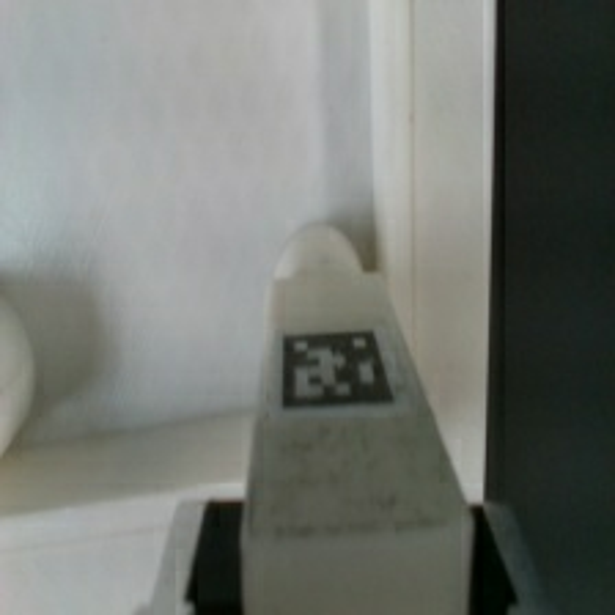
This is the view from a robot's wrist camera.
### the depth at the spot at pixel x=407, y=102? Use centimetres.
11.2

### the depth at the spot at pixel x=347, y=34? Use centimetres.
13.3

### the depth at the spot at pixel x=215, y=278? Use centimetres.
14.4

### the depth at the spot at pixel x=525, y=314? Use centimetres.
15.2

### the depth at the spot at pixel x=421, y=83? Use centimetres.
11.2

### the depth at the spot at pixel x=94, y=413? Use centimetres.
14.9

